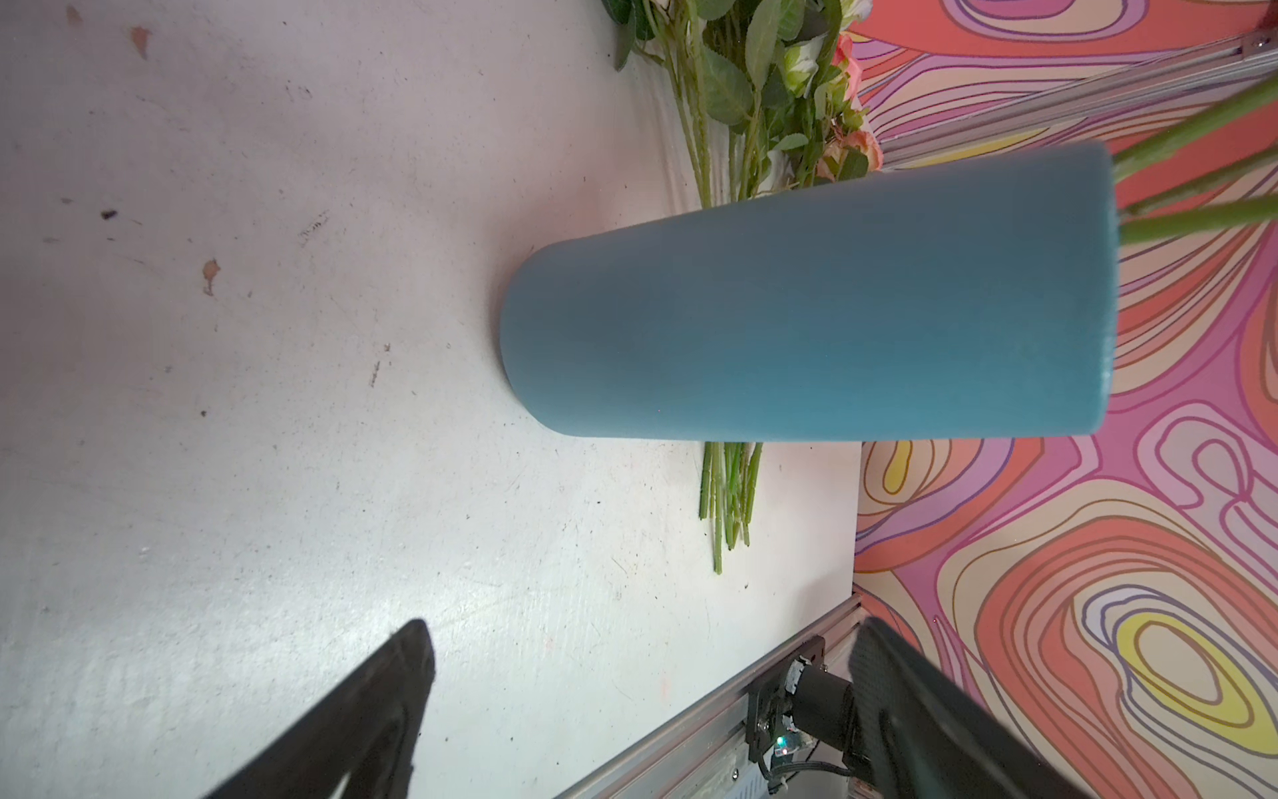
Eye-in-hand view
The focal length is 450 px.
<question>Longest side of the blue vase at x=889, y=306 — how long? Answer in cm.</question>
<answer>20.1</answer>
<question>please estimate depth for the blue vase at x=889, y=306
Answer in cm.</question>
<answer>11.6</answer>
